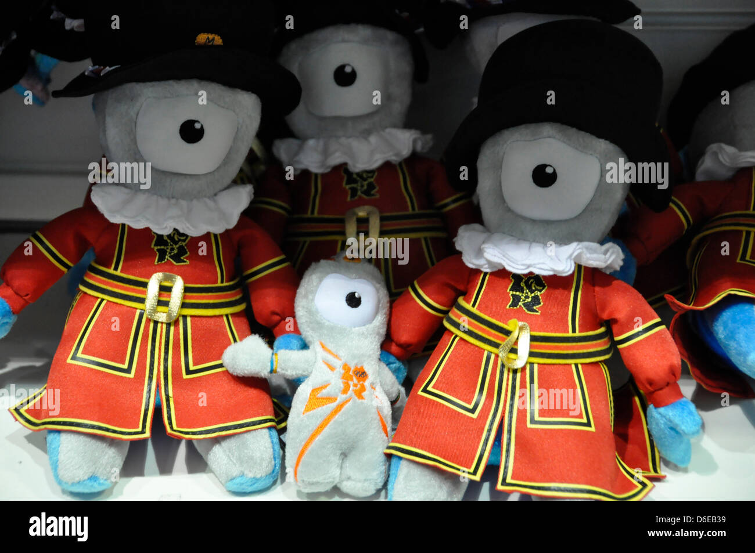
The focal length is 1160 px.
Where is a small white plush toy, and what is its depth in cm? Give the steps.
Pixel: (334, 378)
Edges: (331, 260), (340, 489)
Size in pixels = √((340 − 331)² + (489 − 260)²) = 229 px
Actual size ≈ 13.8 cm
Distance = focal length × actual size ÷ size in pixels = 1160 × 13.8 ÷ 229 = 69.9 cm
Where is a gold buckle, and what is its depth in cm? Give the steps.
Pixel: (156, 296)
Edges: (160, 322), (168, 272)
Size in pixels = √((168 − 160)² + (322 − 272)²) = 51 px
Actual size ≈ 3.1 cm
Distance = focal length × actual size ÷ size in pixels = 1160 × 3.1 ÷ 51 = 70.5 cm
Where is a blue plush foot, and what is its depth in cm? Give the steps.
Pixel: (244, 459)
Edges: (201, 455), (280, 462)
Size in pixels = √((280 − 201)² + (462 − 455)²) = 79 px
Actual size ≈ 4.7 cm
Distance = focal length × actual size ÷ size in pixels = 1160 × 4.7 ÷ 79 = 69.0 cm
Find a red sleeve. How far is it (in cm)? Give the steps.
Pixel: (639, 339)
Edges: (600, 271), (674, 401)
Size in pixels = √((674 − 600)² + (401 − 271)²) = 150 px
Actual size ≈ 9.0 cm
Distance = focal length × actual size ÷ size in pixels = 1160 × 9.0 ÷ 150 = 69.6 cm
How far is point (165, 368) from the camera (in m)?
0.71
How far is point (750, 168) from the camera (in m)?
0.78
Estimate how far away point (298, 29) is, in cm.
77.6
